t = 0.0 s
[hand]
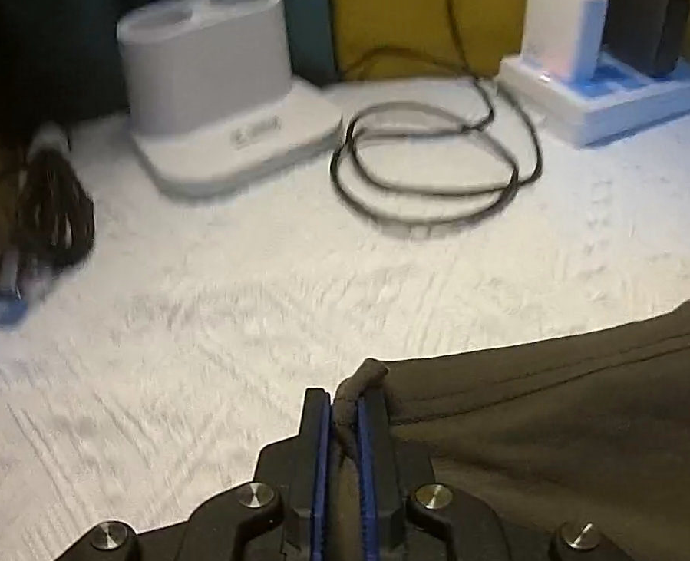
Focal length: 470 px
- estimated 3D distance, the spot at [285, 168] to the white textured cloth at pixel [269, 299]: 79mm
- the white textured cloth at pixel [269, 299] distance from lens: 169mm
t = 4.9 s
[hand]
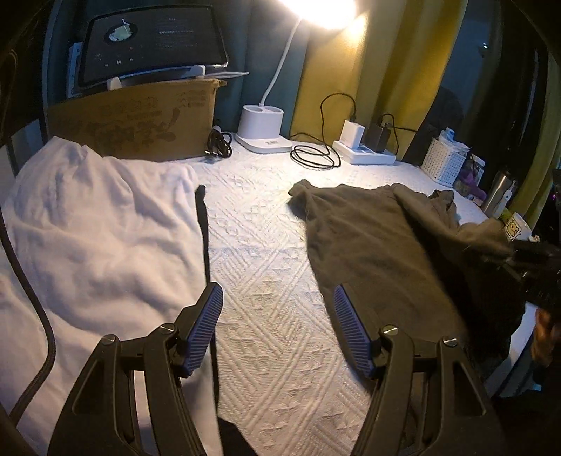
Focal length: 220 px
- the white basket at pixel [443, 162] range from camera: 458mm
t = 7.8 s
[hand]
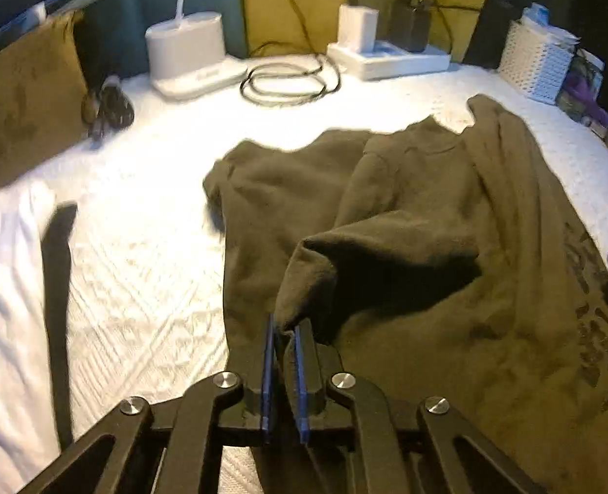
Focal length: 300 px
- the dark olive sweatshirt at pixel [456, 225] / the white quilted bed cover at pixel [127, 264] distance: 196mm
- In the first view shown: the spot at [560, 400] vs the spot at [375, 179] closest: the spot at [560, 400]
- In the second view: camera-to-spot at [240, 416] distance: 102mm
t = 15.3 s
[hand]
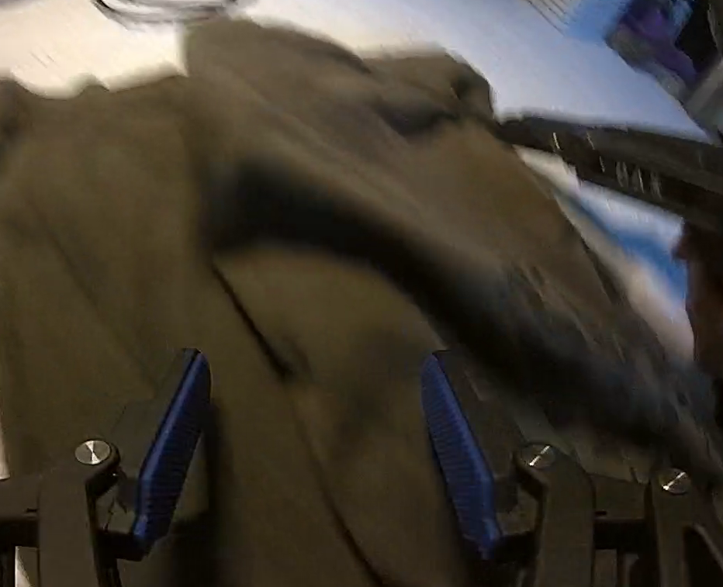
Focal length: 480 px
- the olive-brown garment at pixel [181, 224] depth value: 148mm
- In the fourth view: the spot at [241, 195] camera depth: 144mm
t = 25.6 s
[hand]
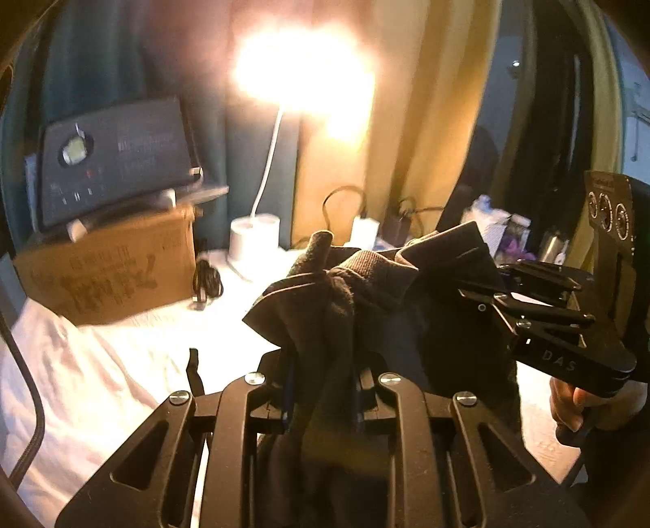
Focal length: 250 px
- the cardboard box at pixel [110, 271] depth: 222mm
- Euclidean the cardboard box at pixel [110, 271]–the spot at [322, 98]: 375mm
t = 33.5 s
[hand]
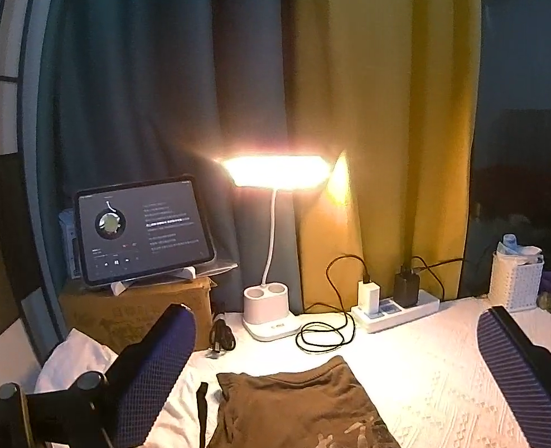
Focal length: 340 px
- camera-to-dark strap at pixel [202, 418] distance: 423mm
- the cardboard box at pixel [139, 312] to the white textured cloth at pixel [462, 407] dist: 529mm
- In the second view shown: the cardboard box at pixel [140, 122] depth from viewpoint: 228mm
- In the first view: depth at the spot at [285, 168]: 221mm
